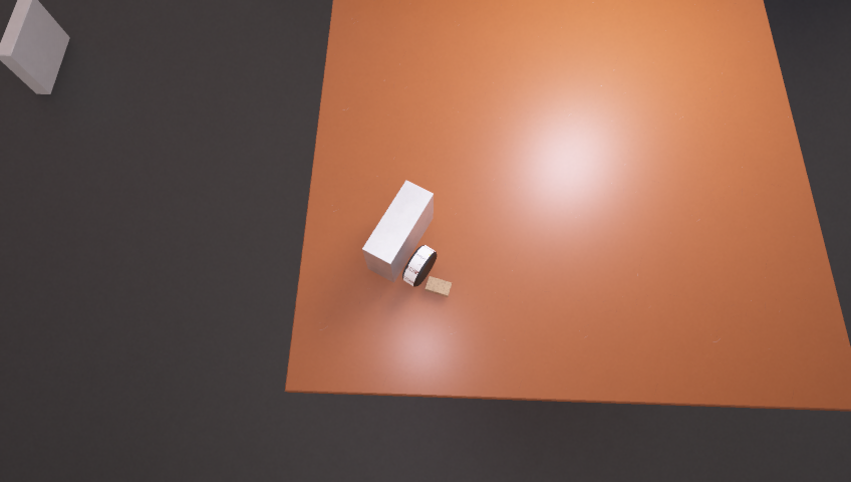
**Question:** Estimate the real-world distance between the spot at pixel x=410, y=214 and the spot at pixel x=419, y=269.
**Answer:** 4.4 in.

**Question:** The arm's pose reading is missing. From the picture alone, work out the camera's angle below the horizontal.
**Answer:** 69°.

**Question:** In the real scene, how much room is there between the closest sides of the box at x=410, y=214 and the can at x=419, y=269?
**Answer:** 0.6 in.

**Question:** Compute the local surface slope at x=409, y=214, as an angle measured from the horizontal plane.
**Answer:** 0°.

